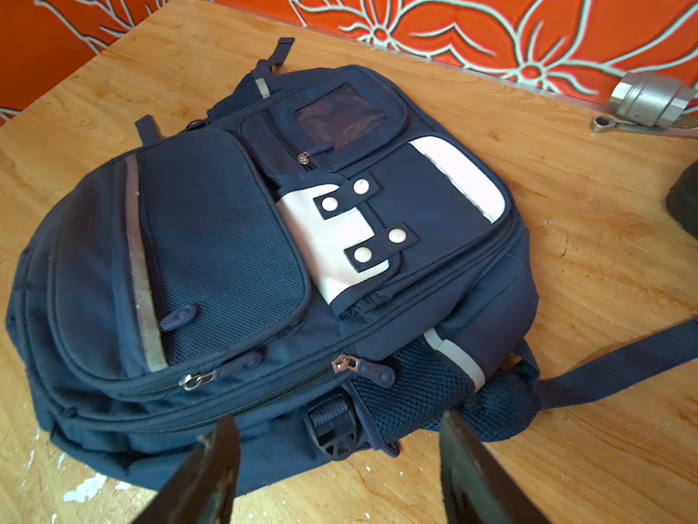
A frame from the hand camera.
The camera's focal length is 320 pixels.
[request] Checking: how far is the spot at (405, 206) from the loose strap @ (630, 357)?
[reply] 21.5 centimetres.
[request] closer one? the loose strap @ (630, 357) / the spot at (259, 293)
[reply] The spot at (259, 293).
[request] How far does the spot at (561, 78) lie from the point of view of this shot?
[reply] 41.2 centimetres.
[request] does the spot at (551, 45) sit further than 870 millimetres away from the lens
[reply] No.
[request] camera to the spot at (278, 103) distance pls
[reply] 36.3 centimetres.
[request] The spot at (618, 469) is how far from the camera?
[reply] 24.0 centimetres.
